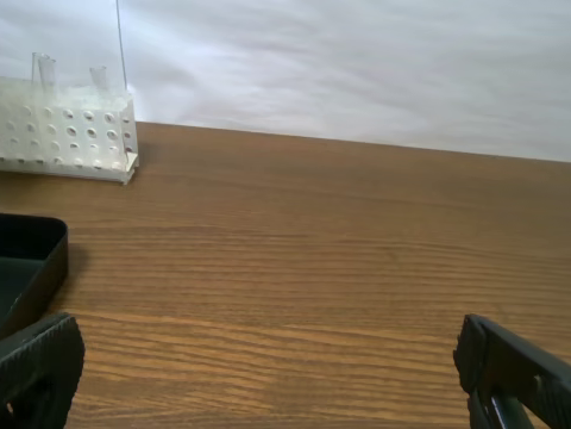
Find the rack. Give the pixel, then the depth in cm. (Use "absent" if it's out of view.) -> (45, 142), 42.3cm
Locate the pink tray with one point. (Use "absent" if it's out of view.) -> absent
